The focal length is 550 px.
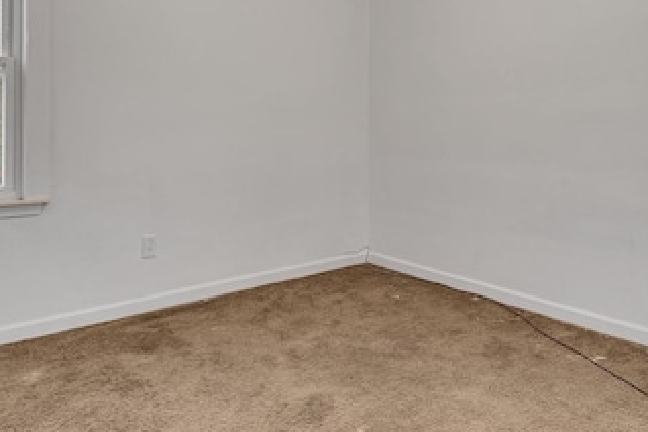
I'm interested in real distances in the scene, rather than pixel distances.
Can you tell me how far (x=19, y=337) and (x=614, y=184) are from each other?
10.1 ft

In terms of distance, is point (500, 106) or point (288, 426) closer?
point (288, 426)

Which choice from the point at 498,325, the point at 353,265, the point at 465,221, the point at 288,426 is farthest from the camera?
the point at 353,265

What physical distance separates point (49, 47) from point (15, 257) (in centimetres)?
106

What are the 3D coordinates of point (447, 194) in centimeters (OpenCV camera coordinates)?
(84, -15, 362)

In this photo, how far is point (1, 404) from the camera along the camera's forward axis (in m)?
2.43

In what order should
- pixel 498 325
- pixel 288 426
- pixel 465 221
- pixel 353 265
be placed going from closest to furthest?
1. pixel 288 426
2. pixel 498 325
3. pixel 465 221
4. pixel 353 265

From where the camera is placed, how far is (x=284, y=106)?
3.82 meters

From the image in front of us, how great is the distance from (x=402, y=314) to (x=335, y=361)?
0.68 meters

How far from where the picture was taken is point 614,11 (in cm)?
252

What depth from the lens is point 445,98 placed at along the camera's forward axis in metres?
3.54

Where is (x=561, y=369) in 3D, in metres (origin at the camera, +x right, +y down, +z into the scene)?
(1.07, 0.67, 2.43)

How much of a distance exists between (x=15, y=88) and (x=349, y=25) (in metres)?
2.18

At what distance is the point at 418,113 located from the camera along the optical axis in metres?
3.76

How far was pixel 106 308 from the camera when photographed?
3303mm

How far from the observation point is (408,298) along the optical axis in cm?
349

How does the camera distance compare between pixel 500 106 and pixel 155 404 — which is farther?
pixel 500 106

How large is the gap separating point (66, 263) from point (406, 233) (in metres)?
2.10

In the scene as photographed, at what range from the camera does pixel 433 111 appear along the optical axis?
3.64m

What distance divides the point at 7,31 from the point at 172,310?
1711 millimetres

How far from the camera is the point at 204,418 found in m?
2.23

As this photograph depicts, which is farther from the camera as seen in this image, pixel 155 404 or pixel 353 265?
pixel 353 265

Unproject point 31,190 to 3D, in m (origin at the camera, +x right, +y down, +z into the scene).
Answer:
(-1.43, -0.15, 3.00)
